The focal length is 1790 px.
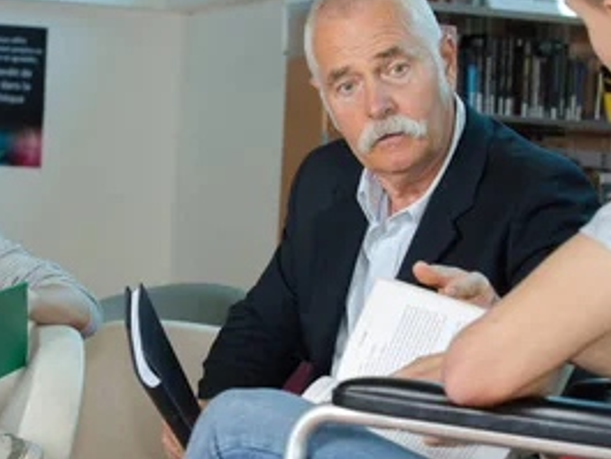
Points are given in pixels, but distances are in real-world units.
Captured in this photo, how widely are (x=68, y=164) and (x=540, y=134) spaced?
3091 mm

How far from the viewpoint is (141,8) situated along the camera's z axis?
888 cm

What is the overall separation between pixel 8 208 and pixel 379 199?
20.2 feet

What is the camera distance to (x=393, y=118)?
104 inches

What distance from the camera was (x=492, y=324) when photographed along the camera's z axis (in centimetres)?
171

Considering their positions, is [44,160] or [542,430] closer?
[542,430]

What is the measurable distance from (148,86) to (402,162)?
6453 millimetres

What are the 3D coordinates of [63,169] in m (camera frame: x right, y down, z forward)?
(-1.20, -0.30, 8.86)

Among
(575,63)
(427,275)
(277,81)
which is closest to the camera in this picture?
(427,275)

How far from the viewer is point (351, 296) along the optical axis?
2747 millimetres

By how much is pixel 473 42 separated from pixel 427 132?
149 inches

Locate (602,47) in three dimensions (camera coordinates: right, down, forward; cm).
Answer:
(30, -18, 185)

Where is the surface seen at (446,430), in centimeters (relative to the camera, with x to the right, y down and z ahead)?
(13, 19, 168)

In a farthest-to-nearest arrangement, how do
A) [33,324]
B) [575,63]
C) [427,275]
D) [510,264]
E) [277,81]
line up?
[277,81], [575,63], [33,324], [510,264], [427,275]

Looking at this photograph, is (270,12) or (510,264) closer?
(510,264)

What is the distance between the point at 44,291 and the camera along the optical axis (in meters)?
3.31

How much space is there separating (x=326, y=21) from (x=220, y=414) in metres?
1.05

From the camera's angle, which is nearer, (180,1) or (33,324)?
(33,324)

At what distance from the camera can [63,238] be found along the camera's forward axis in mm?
8816

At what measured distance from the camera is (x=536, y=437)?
164cm

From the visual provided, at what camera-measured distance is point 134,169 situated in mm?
8975

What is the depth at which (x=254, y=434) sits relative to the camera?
1822mm

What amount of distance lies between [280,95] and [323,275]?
507 centimetres
